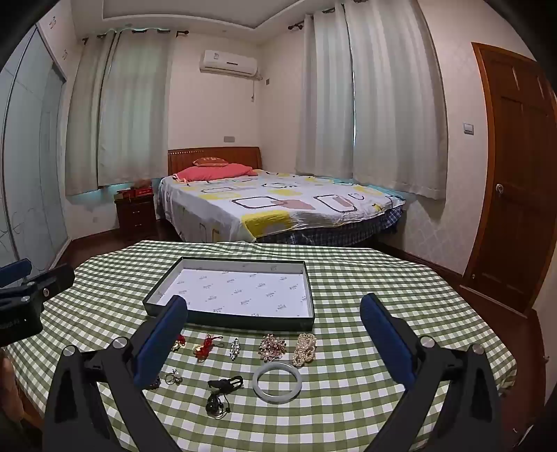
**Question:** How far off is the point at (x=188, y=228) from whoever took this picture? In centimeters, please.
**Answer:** 135.8 centimeters

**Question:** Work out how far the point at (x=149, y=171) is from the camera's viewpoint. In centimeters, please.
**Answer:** 215.5 centimeters

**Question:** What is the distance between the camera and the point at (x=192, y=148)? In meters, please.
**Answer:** 2.457 meters

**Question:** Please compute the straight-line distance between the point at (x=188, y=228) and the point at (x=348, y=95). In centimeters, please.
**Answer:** 183.8 centimeters

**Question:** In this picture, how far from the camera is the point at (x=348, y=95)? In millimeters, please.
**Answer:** 1587 millimeters

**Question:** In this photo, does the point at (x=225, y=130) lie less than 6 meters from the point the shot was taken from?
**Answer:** yes

